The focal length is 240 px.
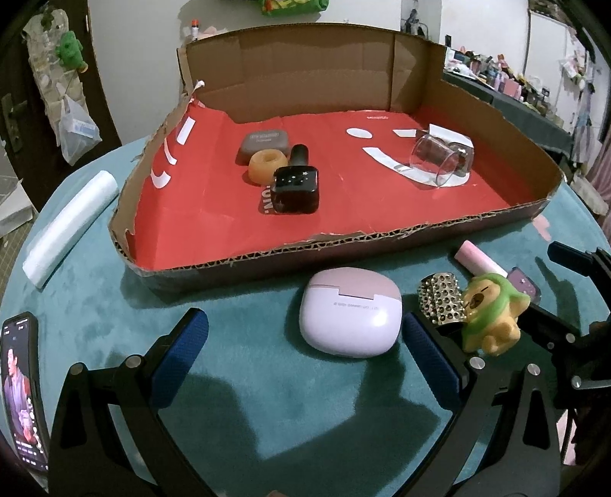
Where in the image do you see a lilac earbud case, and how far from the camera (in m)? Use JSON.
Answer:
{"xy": [351, 312], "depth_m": 0.101}

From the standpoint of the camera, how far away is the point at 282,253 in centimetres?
10.4

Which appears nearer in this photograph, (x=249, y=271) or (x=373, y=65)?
(x=249, y=271)

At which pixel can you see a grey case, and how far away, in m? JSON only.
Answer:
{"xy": [263, 143], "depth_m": 0.212}

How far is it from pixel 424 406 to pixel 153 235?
0.183 metres

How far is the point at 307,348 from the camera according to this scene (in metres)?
0.115

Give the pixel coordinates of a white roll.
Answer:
(69,223)

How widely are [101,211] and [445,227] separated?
318 millimetres

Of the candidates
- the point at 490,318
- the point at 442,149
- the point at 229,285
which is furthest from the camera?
the point at 442,149

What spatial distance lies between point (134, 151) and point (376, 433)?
452 millimetres

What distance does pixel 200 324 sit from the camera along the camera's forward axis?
10.0 cm

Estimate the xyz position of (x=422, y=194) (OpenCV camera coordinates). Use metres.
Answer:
(0.103, -0.047, 0.186)

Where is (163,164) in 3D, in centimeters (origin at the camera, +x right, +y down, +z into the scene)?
(-11.3, -6.6, 15.5)

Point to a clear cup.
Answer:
(434, 160)

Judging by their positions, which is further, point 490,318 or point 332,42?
point 332,42

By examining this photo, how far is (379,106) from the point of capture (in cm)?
30.7

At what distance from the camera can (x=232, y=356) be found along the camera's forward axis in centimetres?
11.2

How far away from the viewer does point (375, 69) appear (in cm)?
25.9

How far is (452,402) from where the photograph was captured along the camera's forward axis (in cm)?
5.5

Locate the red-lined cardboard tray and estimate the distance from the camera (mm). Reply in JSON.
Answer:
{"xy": [344, 245], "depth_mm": 106}

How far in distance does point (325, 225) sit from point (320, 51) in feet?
0.826

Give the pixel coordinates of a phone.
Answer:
[20, 390]

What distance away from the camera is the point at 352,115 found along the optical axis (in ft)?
0.987
